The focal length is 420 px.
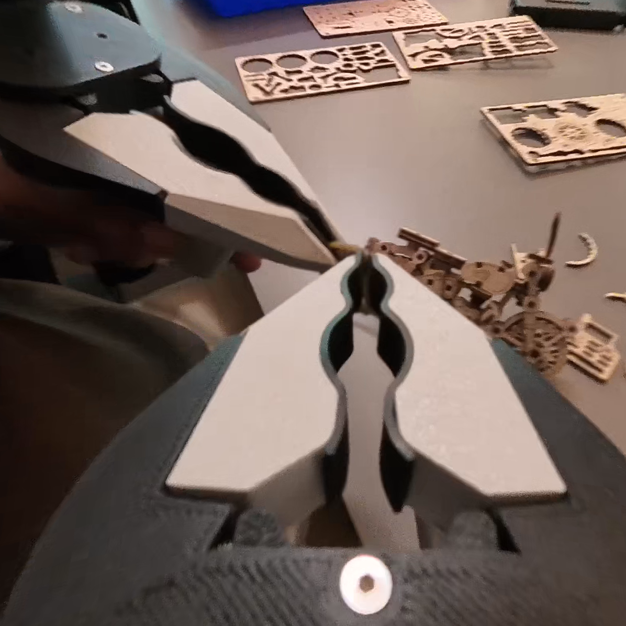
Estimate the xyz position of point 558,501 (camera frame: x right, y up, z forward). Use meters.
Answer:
(0.038, -0.028, 0.060)

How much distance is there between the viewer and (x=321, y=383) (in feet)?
0.27

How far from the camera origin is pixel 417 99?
395 mm

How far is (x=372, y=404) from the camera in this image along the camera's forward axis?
0.732 feet

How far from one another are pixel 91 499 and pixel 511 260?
272 mm

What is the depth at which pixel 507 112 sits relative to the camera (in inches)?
14.68

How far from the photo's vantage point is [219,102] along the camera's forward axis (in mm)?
179

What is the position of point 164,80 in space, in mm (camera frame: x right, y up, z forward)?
(-58, 95, 177)

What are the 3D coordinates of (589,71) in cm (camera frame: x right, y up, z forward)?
(30.6, 26.6, 41.1)

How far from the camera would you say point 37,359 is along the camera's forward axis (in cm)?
21.5

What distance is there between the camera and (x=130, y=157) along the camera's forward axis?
15.0cm

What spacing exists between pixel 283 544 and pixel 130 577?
0.064ft

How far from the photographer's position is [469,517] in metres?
0.06

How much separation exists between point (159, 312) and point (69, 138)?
14.4cm

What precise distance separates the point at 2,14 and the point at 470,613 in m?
0.23

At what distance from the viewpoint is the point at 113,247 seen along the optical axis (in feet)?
0.67
